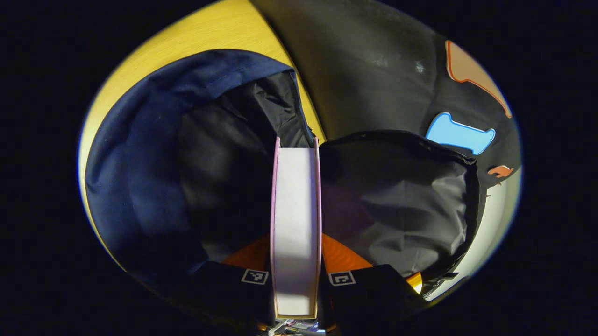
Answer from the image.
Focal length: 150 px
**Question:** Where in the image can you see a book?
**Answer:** [296, 224]

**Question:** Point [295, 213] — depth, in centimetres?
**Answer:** 10.2 cm.

